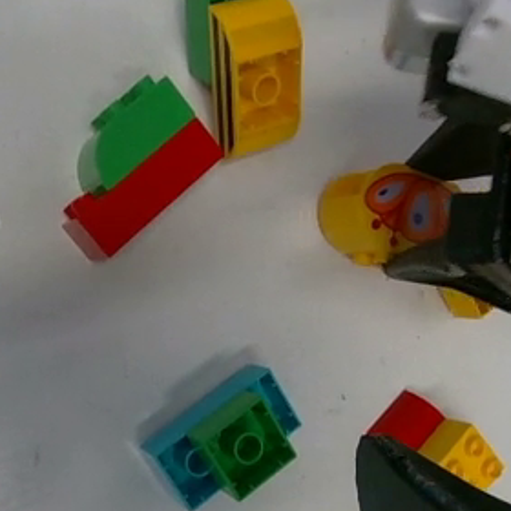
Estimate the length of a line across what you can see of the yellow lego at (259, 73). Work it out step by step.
Real size ≈ 3.6 cm
Edges: (214, 76), (301, 71)
Apparent size = √((301 - 214)² + (76 - 71)²) = 87 px
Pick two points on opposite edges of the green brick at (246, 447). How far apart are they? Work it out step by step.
Real size ≈ 3.5 cm
Edges: (217, 409), (269, 478)
Apparent size = √((269 - 217)² + (478 - 409)²) = 86 px
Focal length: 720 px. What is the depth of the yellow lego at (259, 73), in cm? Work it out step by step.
Depth = focal length × real size / apparent size = 720 × 3.6 / 87 = 29.8 cm
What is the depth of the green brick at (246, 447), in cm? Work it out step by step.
Depth = focal length × real size / apparent size = 720 × 3.5 / 86 = 29.3 cm
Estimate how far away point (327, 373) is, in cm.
34.6
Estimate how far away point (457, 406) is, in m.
0.38
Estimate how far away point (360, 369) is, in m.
0.35
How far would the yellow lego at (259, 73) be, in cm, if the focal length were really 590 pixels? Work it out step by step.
Depth = focal length × real size / apparent size = 590 × 3.6 / 87 = 24.4 cm
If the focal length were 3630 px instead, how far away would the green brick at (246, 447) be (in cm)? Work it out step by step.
Depth = focal length × real size / apparent size = 3630 × 3.5 / 86 = 147.7 cm
